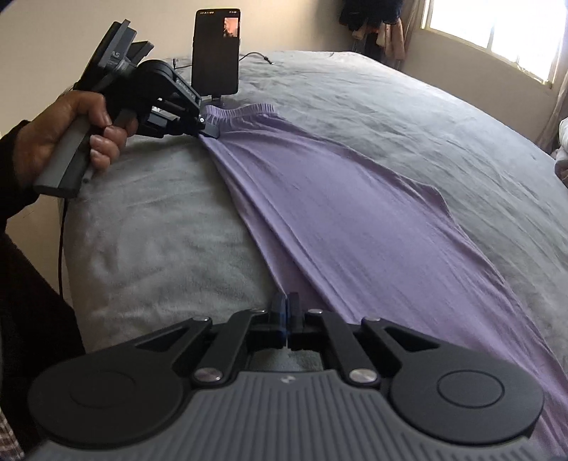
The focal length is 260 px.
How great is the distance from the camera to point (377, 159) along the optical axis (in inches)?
12.88

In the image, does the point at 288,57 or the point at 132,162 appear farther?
the point at 288,57

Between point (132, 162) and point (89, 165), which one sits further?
point (132, 162)

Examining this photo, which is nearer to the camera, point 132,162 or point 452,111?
point 132,162

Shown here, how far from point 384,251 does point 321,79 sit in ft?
2.191

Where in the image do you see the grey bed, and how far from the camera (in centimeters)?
(390,106), 56.7 centimeters

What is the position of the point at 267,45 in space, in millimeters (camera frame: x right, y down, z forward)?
(-145, -1531, 1708)

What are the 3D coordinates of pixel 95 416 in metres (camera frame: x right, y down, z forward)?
(-0.040, 0.037, 0.034)

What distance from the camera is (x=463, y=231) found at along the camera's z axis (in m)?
0.238

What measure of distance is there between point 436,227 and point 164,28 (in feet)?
5.852

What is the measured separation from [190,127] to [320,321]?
0.282m

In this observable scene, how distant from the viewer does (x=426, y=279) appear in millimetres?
186

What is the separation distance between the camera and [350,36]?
83.82 inches

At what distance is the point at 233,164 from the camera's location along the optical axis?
0.261 metres

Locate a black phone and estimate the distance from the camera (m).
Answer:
(215,53), 0.344 m

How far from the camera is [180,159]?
10.77 inches

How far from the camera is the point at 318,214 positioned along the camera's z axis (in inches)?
8.77

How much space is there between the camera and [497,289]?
0.596ft

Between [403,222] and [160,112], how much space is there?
306 millimetres
